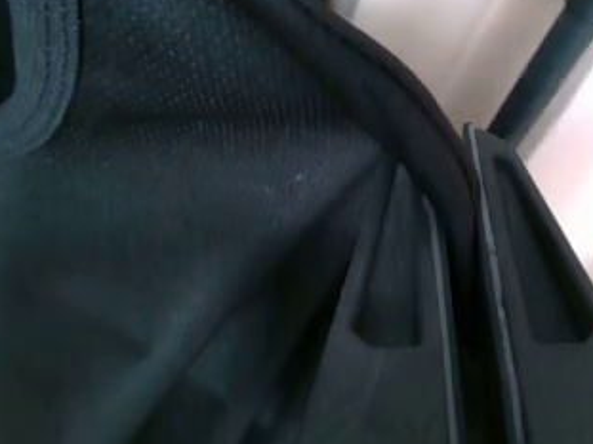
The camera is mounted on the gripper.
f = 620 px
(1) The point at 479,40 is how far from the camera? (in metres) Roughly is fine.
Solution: 0.49 metres.
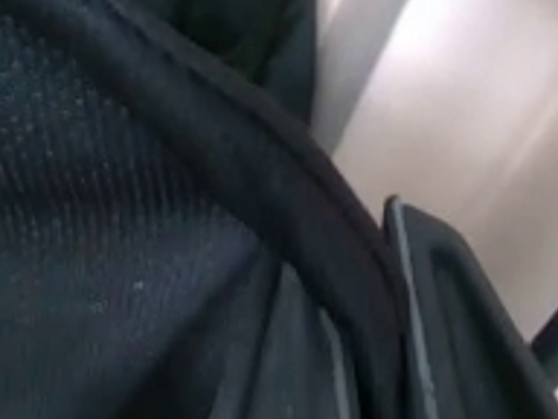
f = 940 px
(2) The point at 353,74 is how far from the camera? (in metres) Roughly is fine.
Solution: 0.59 metres.
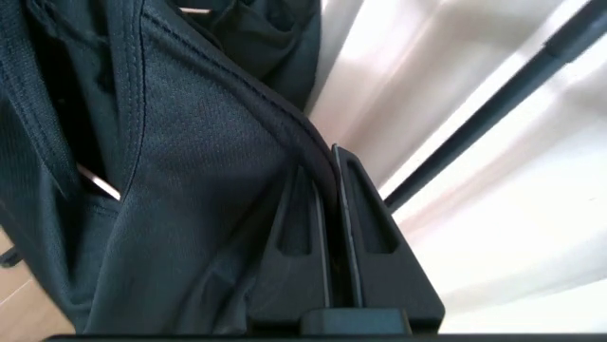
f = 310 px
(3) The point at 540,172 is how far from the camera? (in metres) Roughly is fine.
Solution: 0.48 metres.
